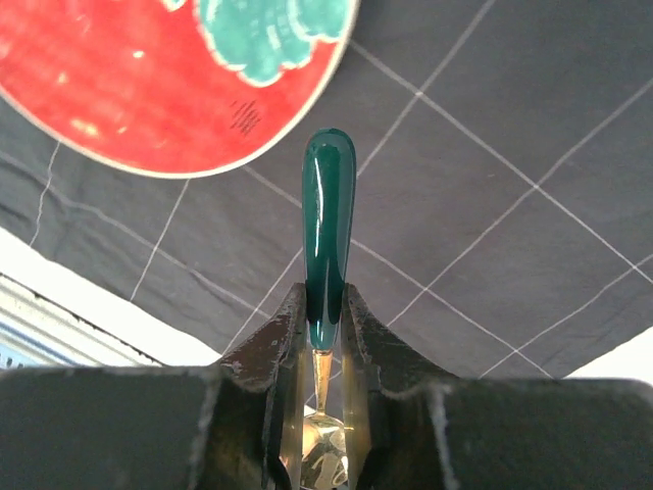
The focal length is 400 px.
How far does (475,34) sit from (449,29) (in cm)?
1.3

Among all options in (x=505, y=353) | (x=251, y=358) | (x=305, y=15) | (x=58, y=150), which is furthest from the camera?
(x=505, y=353)

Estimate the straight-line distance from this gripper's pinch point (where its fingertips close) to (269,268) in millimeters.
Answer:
143

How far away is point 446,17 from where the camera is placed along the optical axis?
192 mm

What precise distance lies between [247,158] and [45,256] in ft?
0.699

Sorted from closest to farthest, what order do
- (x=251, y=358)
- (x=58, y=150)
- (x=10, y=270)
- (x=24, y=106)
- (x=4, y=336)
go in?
(x=251, y=358) < (x=24, y=106) < (x=58, y=150) < (x=10, y=270) < (x=4, y=336)

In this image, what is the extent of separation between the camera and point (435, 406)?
0.033 metres

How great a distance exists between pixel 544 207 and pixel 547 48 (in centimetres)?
8.7

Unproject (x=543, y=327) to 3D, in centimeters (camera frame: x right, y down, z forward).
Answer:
(15.0, 5.8, 27.7)

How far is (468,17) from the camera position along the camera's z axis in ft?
0.625

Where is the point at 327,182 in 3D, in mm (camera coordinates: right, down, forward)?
(-1, -18, 115)

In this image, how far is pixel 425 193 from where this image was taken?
240mm

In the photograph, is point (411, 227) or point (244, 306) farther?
point (244, 306)

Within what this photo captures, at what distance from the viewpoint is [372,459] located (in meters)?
0.065

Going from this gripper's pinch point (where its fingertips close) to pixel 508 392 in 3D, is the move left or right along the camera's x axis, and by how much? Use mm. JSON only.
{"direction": "right", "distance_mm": 17}

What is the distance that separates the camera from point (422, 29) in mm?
196

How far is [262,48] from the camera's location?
19.9 centimetres

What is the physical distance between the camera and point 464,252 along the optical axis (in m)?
0.257

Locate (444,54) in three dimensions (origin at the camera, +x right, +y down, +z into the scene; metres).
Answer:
(0.058, -0.096, 0.200)

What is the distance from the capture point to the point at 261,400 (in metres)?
0.043

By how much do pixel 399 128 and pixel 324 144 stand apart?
123 millimetres

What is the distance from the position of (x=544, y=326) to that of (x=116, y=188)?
1.019 ft

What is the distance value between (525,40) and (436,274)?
143 mm

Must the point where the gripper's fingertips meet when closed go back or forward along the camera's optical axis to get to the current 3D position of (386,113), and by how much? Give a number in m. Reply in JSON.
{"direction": "forward", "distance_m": 0.070}

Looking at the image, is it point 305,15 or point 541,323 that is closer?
point 305,15

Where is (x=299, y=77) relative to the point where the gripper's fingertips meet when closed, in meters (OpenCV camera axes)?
(-0.013, -0.100, 0.047)

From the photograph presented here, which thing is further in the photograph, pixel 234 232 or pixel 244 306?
pixel 244 306
